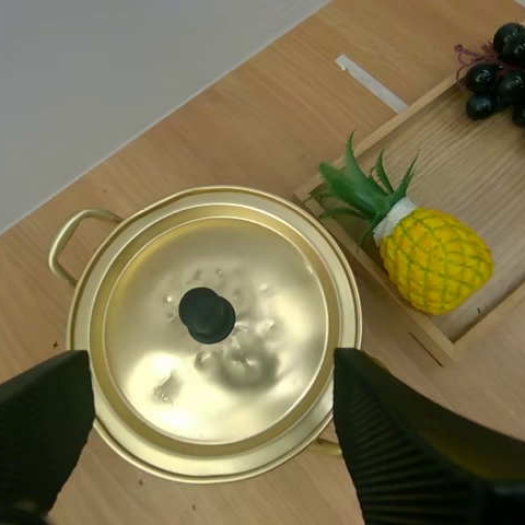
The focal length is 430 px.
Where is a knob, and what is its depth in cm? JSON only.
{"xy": [207, 314], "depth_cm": 21.8}
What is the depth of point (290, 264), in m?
0.253
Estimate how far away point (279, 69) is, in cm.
39.2
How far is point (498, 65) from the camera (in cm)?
31.4
